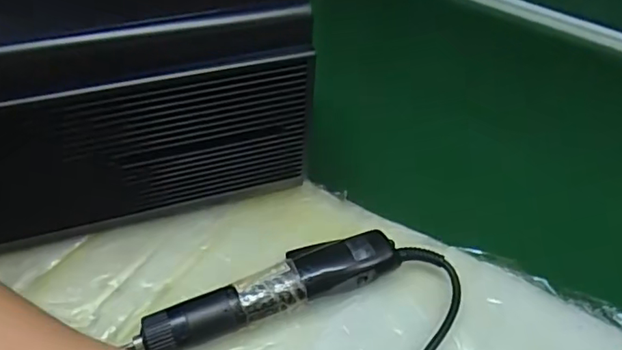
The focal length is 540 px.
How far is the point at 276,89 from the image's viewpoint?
383mm

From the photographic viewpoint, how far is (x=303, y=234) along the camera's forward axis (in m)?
0.460

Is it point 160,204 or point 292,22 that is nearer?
point 292,22

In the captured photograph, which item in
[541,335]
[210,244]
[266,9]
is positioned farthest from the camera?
[210,244]

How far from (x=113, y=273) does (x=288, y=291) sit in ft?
0.499

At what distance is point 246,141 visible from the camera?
16.19 inches

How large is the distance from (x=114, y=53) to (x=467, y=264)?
31.4 centimetres

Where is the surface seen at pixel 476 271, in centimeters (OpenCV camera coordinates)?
(13.5, 7.9, 44.3)

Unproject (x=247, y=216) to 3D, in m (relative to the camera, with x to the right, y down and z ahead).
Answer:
(-0.057, 0.037, 0.476)

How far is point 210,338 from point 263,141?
15.1 cm

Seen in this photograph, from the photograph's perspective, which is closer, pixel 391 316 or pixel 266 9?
pixel 266 9

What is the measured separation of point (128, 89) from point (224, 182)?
0.123 metres

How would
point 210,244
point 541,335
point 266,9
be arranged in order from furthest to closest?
1. point 210,244
2. point 541,335
3. point 266,9

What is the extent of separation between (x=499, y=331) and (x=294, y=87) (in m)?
0.244

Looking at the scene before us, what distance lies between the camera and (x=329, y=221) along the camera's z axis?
468 mm

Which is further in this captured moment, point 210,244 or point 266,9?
point 210,244

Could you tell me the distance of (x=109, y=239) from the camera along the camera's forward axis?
0.459 m

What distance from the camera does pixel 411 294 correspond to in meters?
0.425

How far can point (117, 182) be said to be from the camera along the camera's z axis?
0.405 meters

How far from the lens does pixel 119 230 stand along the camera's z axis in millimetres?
461

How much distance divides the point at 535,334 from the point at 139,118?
1.099 ft

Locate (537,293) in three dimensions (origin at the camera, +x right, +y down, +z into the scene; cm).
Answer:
(18.1, 9.5, 43.2)

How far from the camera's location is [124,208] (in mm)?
424
